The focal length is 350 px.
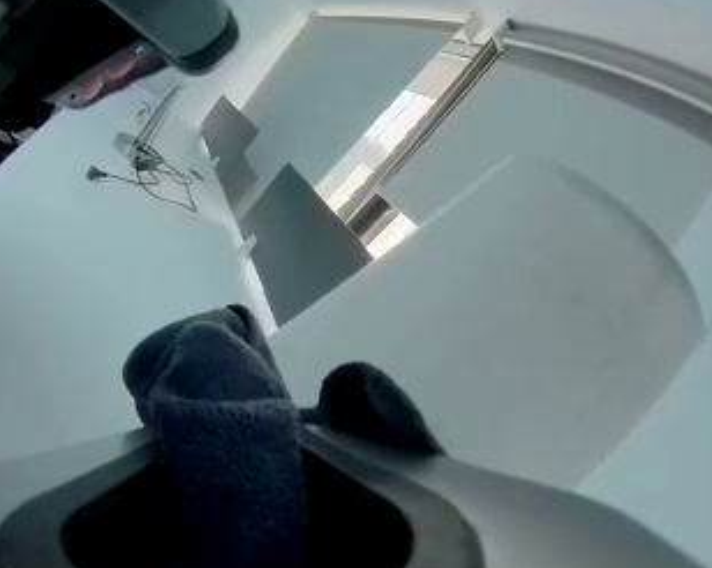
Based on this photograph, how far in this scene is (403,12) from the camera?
4.147 feet

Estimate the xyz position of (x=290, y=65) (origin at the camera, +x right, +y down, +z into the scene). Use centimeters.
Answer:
(-32.1, -124.8, 175.9)

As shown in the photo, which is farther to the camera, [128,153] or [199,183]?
[199,183]

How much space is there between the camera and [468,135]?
0.970 metres

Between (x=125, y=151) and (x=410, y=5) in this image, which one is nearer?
(x=125, y=151)

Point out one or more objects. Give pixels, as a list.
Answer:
- cloth (223,483)

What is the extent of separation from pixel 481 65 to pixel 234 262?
986 mm

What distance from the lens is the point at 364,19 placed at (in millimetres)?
1448

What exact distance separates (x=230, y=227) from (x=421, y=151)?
635 mm

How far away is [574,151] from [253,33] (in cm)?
197.0

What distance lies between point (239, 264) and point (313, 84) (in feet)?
3.650

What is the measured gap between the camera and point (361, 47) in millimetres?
1358

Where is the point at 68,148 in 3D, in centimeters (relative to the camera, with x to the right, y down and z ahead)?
(-62.7, -30.6, 56.9)

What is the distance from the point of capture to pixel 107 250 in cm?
47.4

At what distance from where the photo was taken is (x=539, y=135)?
82.9 centimetres

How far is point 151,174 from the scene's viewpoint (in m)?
0.816

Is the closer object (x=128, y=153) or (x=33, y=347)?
(x=33, y=347)

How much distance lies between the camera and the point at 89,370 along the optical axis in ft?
1.026
